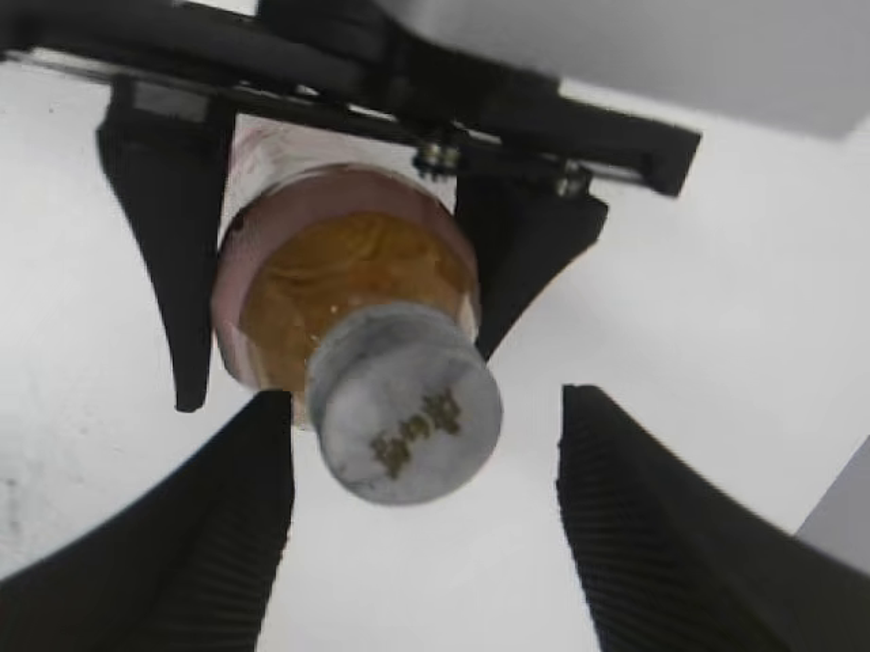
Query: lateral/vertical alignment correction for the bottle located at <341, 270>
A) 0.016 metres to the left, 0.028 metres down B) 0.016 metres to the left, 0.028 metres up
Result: B
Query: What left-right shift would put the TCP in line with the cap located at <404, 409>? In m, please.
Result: 0.004 metres to the left.
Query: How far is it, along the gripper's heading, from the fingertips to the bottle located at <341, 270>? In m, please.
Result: 0.012 metres.
